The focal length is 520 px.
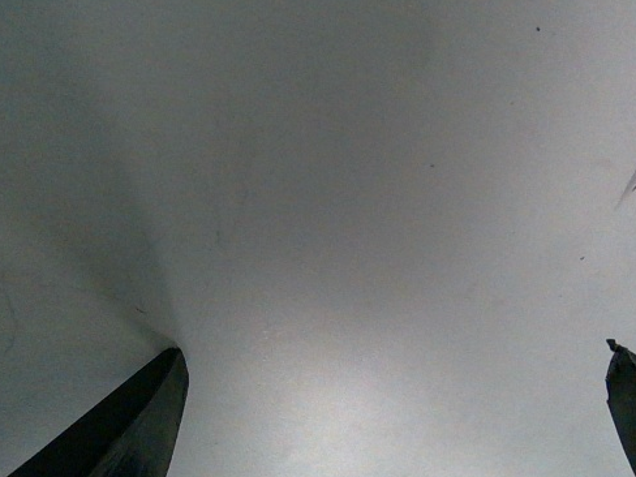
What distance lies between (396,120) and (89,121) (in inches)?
2.02

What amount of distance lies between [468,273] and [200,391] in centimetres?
7.1

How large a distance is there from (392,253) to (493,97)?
0.125ft

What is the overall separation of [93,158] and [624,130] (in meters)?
0.129

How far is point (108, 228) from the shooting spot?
8.0cm

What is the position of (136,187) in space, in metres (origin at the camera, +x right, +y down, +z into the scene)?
(-0.027, -0.008, 0.078)

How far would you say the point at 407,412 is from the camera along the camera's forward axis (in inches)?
6.08

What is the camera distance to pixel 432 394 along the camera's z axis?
0.514 feet

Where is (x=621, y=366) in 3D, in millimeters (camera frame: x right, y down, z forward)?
(56, 24, 93)

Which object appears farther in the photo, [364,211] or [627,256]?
[627,256]

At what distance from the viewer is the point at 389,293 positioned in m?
0.120

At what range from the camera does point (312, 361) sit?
0.390 feet

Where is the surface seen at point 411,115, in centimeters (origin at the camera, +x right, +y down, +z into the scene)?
(1.7, -2.3, 9.6)

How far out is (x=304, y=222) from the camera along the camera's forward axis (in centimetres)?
9.7

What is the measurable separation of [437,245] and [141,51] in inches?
2.99

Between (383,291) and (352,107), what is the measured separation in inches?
1.82

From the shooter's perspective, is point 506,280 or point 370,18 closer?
point 370,18

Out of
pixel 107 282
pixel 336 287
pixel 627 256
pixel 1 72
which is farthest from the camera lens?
pixel 627 256

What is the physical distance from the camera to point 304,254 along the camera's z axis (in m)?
0.101

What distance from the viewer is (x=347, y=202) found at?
99 millimetres

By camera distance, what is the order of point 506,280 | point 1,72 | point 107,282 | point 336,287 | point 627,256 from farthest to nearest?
point 627,256, point 506,280, point 336,287, point 107,282, point 1,72

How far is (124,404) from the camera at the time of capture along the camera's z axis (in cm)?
8.2

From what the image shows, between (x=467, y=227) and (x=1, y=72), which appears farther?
(x=467, y=227)
